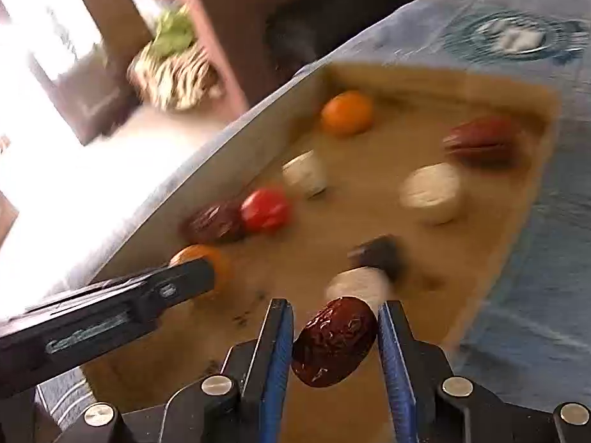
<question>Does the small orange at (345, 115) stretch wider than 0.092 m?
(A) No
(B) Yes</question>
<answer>(A) No</answer>
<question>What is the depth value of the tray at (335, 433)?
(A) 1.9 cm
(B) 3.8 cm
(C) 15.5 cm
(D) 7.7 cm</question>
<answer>(C) 15.5 cm</answer>
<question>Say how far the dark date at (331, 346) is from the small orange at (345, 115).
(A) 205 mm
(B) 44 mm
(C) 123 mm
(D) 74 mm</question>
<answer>(A) 205 mm</answer>
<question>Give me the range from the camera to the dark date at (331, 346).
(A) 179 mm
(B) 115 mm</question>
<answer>(B) 115 mm</answer>
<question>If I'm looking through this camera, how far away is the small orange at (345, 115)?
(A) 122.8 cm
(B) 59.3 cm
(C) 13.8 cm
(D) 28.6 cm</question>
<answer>(D) 28.6 cm</answer>
